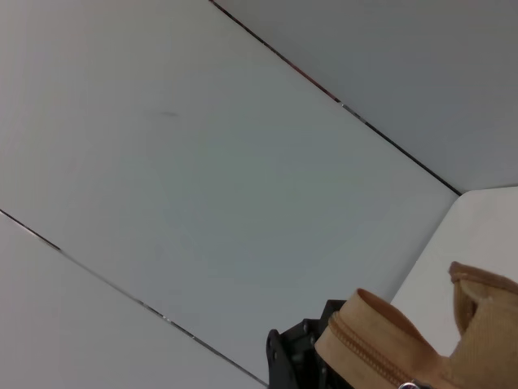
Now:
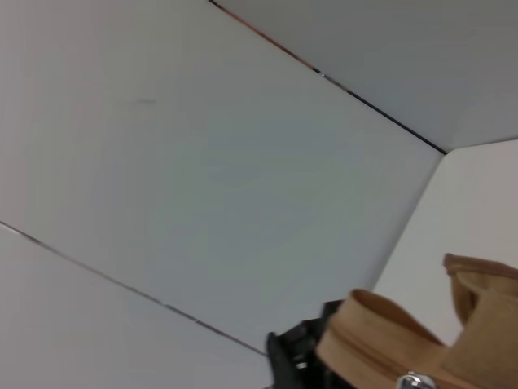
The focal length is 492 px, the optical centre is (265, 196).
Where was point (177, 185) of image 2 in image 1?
[189, 198]
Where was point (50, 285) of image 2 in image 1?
[51, 286]
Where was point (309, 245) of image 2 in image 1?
[314, 272]
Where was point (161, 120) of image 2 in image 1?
[180, 133]
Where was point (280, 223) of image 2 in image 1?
[287, 247]
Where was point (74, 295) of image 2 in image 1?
[74, 298]
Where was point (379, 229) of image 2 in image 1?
[386, 263]
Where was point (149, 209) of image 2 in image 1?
[158, 219]
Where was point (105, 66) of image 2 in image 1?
[131, 76]
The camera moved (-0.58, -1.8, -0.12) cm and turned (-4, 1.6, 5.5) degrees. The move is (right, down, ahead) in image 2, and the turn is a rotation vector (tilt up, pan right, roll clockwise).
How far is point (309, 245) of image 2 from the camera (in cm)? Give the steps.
In image 1: (314, 272)
Lens distortion: small
Without the rotation = (314, 272) rotated by (4, -1.6, -5.5) degrees = (305, 233)
Disparity in y = 233 - 245 = -12 px
Pixels from centre = 233 - 196 = 37 px
Depth = (focal length * move down - pixels from centre * move ahead) / disparity = (492 * (-1.8) - 37 * (-0.12)) / (-12) = (-885.6 - (-4.44)) / (-12) = -881.16 / (-12) = 73.4 cm
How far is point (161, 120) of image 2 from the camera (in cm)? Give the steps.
In image 1: (180, 133)
Lens distortion: small
Without the rotation = (180, 133) rotated by (4, -1.6, -5.5) degrees = (157, 107)
Disparity in y = 107 - 120 = -13 px
Pixels from centre = 107 - 196 = -89 px
Depth = (focal length * move down - pixels from centre * move ahead) / disparity = (492 * (-1.8) - (-89) * (-0.12)) / (-13) = (-885.6 - 10.68) / (-13) = -896.28 / (-13) = 68.9 cm
